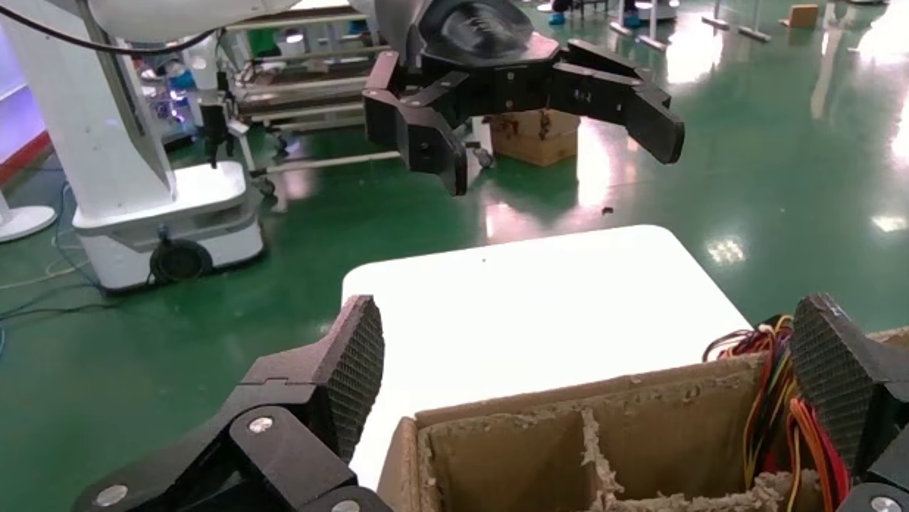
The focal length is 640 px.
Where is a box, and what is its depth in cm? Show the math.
Location: (536, 133)
Opposite edges: (491, 143), (577, 133)
Apparent size = sqrt((577 - 491)**2 + (143 - 133)**2) = 87 px
Actual size ~ 46.5 cm
Distance = focal length * actual size / apparent size = 640 * 46.5 / 87 = 342.1 cm
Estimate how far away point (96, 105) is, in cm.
211.8
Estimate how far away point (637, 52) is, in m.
4.995
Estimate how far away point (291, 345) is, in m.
2.152
